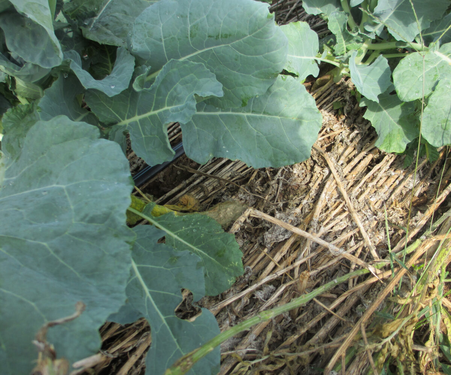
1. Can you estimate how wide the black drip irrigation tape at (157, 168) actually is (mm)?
Best guess: 13mm.
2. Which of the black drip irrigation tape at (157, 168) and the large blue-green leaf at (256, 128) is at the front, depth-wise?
It looks like the large blue-green leaf is nearer.
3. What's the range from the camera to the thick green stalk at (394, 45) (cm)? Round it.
It's roughly 66cm from the lens.
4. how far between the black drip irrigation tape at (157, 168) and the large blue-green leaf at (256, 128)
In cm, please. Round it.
roughly 21cm
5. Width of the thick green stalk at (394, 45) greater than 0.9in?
Nope.
